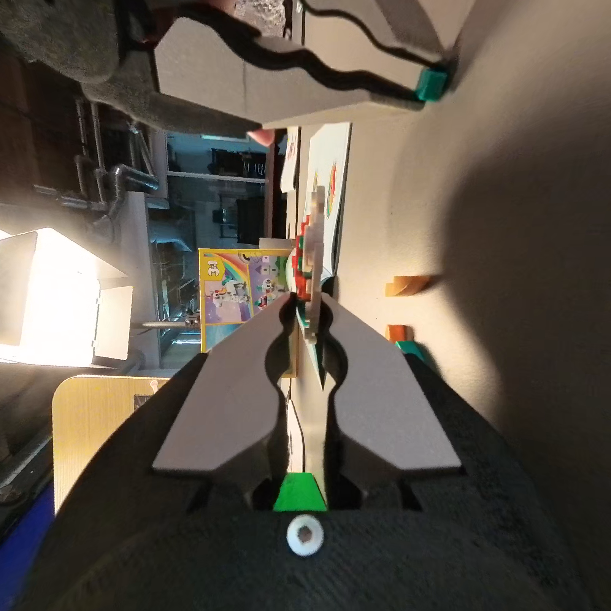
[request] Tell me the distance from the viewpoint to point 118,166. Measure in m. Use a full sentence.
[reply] Point 118,166 appears at a camera distance of 4.430 m.
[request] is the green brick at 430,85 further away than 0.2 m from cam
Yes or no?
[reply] no
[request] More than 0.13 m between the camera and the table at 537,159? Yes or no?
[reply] no
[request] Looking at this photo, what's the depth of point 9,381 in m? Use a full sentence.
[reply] Point 9,381 lies at roughly 2.985 m from the camera.
